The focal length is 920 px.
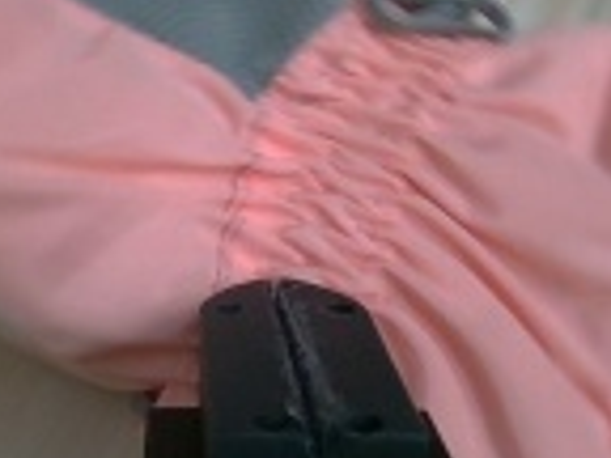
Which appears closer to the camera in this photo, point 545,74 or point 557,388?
point 557,388

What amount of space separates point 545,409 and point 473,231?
0.084 ft

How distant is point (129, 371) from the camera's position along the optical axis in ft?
0.386

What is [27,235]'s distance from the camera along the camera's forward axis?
0.375 ft

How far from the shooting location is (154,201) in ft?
0.381

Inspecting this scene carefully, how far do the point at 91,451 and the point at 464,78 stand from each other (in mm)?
78

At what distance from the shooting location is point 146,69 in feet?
0.402

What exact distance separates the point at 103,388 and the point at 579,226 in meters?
0.069

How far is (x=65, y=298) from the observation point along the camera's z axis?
0.371ft

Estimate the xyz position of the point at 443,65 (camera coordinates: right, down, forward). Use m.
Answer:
(0.020, -0.024, 0.145)

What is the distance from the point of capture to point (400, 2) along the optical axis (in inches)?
6.08

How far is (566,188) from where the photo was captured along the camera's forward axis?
133 mm

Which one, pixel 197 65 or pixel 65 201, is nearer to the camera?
pixel 65 201

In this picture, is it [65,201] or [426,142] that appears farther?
[426,142]

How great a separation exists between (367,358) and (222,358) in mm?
15

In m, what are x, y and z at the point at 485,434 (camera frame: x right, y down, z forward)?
(0.022, 0.026, 0.117)

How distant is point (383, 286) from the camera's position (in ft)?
0.408

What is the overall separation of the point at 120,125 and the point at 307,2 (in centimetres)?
5.5

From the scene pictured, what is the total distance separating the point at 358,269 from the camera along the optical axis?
12.4cm

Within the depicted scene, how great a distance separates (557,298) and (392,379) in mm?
44

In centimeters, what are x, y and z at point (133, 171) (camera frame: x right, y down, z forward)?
(-2.2, -0.7, 11.6)
